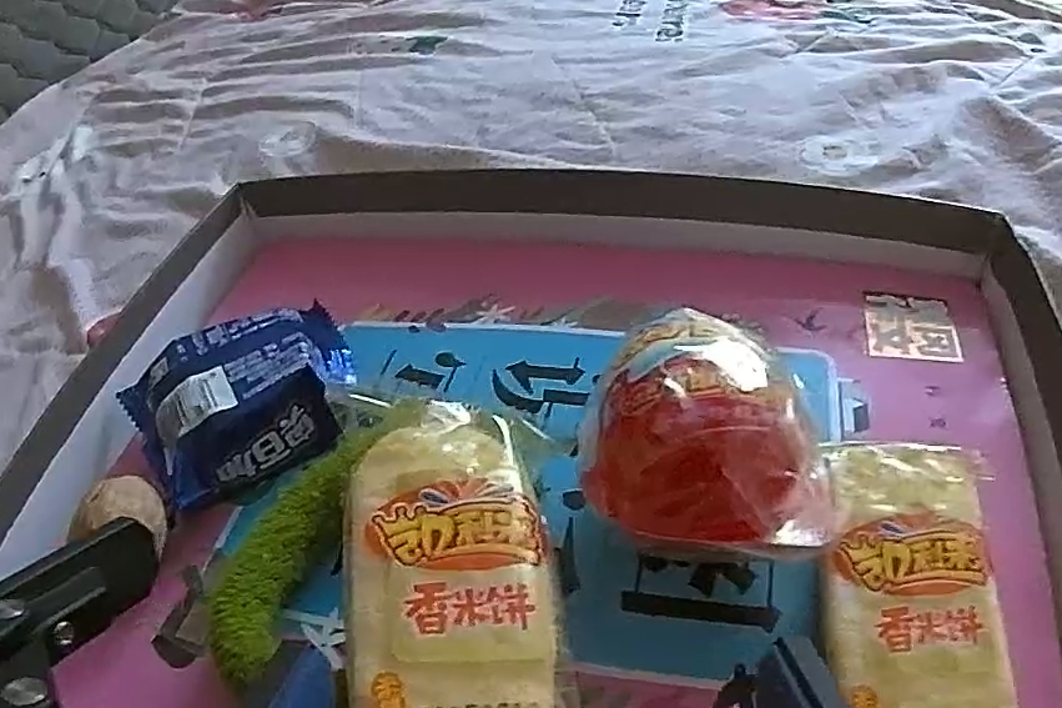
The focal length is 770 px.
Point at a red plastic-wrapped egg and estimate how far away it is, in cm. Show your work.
Position in the image: (696, 441)
Endpoints: (584, 426), (809, 430)
Apparent span = sqrt((809 - 584)^2 + (430 - 426)^2) = 225 px
Real span: about 4.8 cm
Distance from the camera = focal length * real span / apparent span = 770 * 4.8 / 225 = 16.4 cm
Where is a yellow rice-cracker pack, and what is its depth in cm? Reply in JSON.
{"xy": [453, 616], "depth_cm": 13.3}
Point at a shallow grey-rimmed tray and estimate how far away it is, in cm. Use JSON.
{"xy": [1052, 378], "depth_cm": 19.0}
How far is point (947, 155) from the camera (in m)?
0.294
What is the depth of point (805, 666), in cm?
9.9
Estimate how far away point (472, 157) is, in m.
0.316
